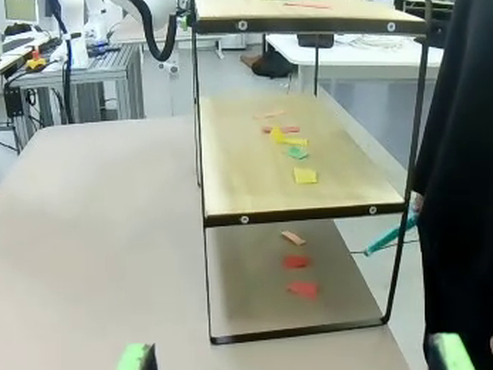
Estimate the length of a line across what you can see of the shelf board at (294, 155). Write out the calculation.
True size ~ 19.2 cm
Opposite edges: (202, 162), (362, 151)
Size in pixels = sqrt((362 - 202)**2 + (162 - 151)**2) = 160 px
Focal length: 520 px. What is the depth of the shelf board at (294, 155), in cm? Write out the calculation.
Depth = focal length * true size / size in pixels = 520 * 19.2 / 160 = 62.4 cm
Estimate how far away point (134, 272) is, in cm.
67.8
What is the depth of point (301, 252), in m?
0.693
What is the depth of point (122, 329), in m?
0.571
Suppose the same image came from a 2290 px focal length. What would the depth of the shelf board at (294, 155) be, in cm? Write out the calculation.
Depth = focal length * true size / size in pixels = 2290 * 19.2 / 160 = 274.8 cm
